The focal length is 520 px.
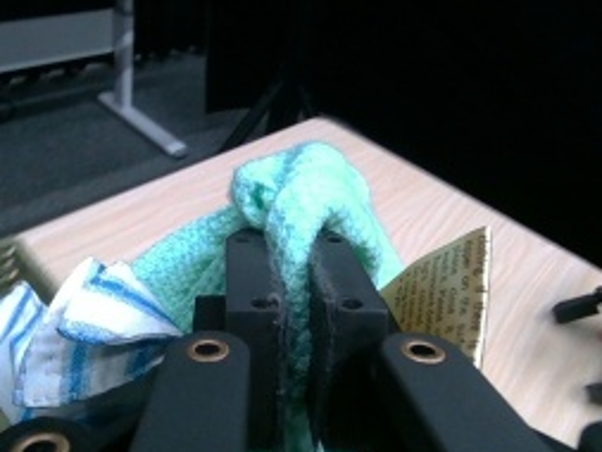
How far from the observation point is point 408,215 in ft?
2.119

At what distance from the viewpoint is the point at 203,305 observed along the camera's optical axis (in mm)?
93

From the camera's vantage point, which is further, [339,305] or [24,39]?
[24,39]

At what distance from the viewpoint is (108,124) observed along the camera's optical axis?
191.8 centimetres

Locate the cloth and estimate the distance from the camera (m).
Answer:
(305, 205), 0.103 m

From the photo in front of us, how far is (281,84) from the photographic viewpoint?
5.936 ft

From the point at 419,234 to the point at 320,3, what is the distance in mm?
1242

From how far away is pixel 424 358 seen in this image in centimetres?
7.3

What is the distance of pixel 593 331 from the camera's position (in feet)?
1.833

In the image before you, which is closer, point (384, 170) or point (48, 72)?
point (384, 170)

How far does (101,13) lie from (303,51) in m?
0.734

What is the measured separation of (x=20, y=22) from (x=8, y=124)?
395 mm

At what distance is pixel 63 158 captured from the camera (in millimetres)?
1701

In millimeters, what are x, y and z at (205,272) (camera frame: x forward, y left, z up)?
(140, 26, -13)

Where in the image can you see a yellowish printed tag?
[446, 293]

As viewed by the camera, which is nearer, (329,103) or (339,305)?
(339,305)

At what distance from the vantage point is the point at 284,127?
75.22 inches

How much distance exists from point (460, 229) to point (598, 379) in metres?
0.213

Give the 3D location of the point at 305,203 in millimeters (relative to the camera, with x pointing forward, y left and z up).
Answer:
(104, -1, 4)
